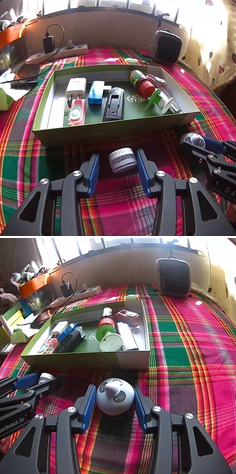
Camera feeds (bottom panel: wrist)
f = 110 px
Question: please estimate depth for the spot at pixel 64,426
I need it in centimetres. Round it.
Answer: Seen from the camera, the spot at pixel 64,426 lies at a depth of 5 centimetres.

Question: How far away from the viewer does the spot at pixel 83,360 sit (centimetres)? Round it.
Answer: The estimated depth of the spot at pixel 83,360 from the camera is 14 centimetres.

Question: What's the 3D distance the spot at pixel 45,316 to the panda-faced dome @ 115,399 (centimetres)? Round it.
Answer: The spot at pixel 45,316 and the panda-faced dome @ 115,399 are 40 centimetres apart.

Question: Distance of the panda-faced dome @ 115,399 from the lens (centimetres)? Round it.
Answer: The panda-faced dome @ 115,399 is at a depth of 10 centimetres.

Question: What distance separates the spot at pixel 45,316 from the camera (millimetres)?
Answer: The spot at pixel 45,316 is at a depth of 332 millimetres.

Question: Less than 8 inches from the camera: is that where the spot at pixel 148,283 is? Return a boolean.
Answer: false

